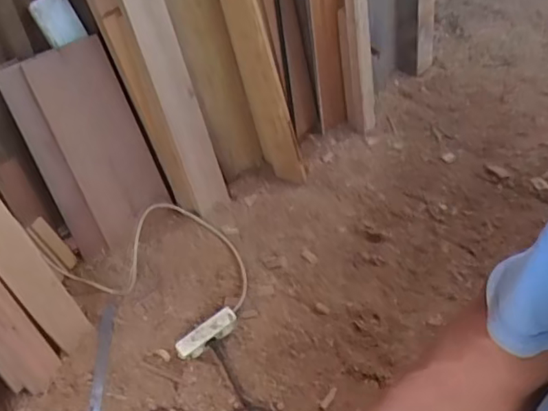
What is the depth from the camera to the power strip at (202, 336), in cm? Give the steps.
Edge pixels: (177, 355), (235, 314)
Actual size across the line of sight ≈ 17.0 cm
Size in the image = sqrt((235 - 177)^2 + (355 - 314)^2) = 71 px
Focal length ≈ 540 px
Depth = focal length * actual size / size in the image = 540 * 17.0 / 71 = 129.3 cm
